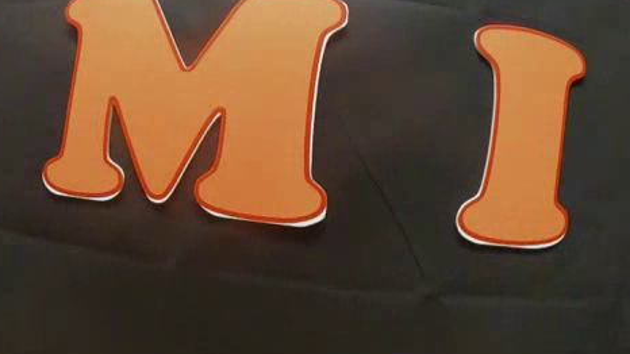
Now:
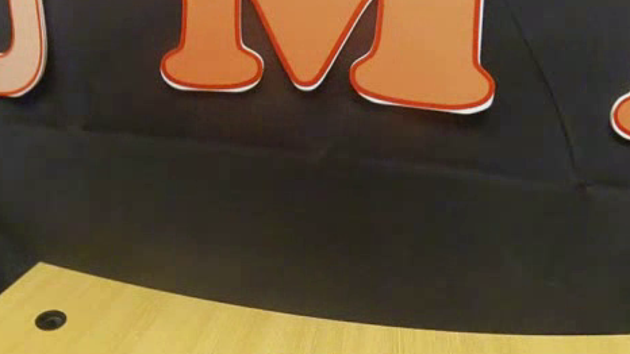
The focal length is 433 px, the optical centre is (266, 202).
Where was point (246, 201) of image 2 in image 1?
[105, 304]
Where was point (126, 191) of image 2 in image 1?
[7, 284]
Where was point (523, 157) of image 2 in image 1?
[365, 265]
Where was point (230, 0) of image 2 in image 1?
[102, 116]
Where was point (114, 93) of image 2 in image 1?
[5, 191]
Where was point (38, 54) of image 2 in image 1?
out of view
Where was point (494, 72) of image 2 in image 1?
[325, 185]
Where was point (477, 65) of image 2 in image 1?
[309, 179]
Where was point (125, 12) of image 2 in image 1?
[23, 120]
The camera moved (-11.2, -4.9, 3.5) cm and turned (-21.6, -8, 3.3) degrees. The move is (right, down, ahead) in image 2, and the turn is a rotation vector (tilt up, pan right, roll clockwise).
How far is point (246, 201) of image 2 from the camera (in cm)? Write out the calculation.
Same point in image 1: (105, 304)
Lens distortion: too large to triangulate
Estimated depth: about 56.8 cm
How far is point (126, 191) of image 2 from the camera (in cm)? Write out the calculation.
Same point in image 1: (7, 284)
Lens distortion: too large to triangulate
Estimated depth: about 60.9 cm
